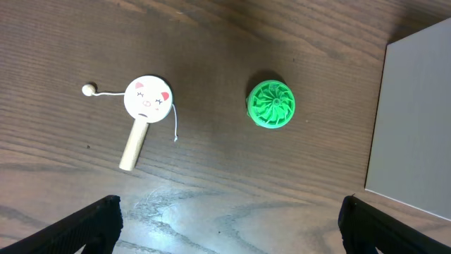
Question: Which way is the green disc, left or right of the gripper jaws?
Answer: That's right.

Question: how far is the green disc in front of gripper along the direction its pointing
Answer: Still 15.6 centimetres.

